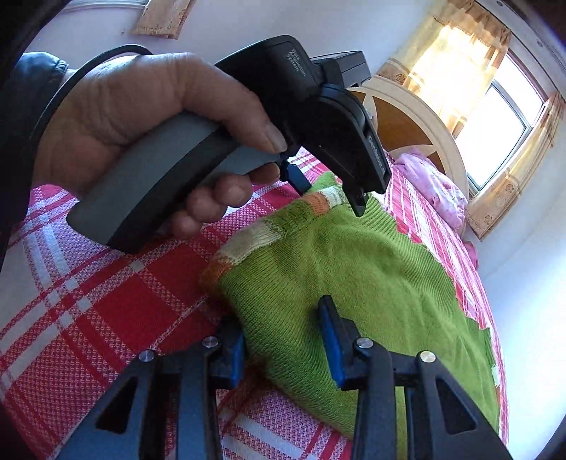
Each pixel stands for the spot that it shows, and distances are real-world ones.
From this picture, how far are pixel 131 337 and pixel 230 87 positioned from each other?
0.108m

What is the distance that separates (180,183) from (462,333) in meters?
0.346

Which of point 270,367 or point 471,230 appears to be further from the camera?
point 471,230

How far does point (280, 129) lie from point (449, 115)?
5.945ft

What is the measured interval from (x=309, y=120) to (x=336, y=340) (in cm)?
10.0

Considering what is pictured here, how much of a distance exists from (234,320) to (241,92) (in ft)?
0.321

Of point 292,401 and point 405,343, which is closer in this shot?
point 292,401

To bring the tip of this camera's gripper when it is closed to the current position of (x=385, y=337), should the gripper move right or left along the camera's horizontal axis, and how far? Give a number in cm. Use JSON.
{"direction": "right", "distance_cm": 6.6}

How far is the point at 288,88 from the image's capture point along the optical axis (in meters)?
0.074

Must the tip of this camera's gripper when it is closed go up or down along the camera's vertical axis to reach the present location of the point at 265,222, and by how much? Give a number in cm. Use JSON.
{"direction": "up", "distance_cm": 5.0}

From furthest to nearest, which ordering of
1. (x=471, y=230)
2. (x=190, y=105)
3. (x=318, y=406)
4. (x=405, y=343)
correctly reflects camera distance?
(x=471, y=230)
(x=405, y=343)
(x=318, y=406)
(x=190, y=105)

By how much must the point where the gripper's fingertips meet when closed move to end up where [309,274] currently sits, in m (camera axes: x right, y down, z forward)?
(0.014, -0.017, 0.004)

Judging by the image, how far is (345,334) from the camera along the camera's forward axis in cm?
8.4

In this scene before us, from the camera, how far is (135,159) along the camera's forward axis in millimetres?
66

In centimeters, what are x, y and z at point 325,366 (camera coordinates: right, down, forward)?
(2.2, 6.5, 10.1)

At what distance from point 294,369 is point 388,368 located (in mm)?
49

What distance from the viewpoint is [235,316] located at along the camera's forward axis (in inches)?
3.87

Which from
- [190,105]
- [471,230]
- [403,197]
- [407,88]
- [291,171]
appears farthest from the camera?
[471,230]

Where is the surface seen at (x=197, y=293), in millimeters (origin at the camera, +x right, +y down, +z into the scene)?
(-45, 26, 104)

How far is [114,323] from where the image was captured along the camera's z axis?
0.069m

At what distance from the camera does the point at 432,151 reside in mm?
1220

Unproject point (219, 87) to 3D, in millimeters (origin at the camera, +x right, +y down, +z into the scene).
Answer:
(-23, -55, 60)

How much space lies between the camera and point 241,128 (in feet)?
0.258

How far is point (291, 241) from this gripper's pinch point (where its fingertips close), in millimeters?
39

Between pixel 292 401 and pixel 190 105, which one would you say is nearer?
pixel 190 105

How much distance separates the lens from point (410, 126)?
121.7 centimetres

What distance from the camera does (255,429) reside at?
0.069m
